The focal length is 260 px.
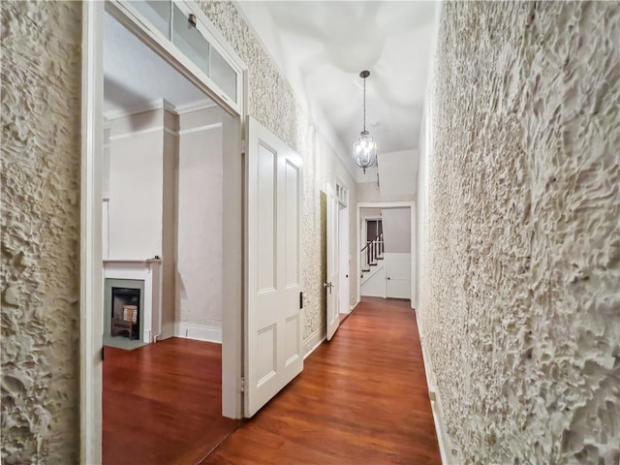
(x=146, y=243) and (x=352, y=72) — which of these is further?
(x=146, y=243)

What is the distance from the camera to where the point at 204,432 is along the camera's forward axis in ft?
5.76

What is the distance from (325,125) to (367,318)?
3.42 meters

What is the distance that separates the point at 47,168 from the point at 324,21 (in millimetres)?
2289

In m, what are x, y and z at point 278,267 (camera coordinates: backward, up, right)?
(-2.23, -0.30, -0.27)

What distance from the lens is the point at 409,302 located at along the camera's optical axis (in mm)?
6492

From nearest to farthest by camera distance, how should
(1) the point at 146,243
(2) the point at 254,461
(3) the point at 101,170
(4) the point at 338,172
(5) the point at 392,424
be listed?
1. (3) the point at 101,170
2. (2) the point at 254,461
3. (5) the point at 392,424
4. (1) the point at 146,243
5. (4) the point at 338,172

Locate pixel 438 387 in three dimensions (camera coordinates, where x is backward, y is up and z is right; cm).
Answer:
(-175, -104, 86)

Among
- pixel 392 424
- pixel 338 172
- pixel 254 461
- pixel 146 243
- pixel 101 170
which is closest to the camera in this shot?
pixel 101 170

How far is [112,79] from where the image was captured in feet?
10.4

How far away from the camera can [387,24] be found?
222 centimetres

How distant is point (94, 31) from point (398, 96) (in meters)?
3.14

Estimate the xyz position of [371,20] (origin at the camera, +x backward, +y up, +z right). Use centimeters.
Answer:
(-218, 177, 51)

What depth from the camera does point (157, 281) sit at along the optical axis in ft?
12.0

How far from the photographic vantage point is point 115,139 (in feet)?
13.0

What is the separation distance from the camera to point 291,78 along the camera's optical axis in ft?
8.70

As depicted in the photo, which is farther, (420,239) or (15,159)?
(420,239)

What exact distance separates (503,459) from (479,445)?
0.72 ft

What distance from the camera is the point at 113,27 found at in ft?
7.75

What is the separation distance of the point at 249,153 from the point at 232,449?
193 cm

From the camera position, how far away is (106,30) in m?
2.41

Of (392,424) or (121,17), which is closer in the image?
(121,17)

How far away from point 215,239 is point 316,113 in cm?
219
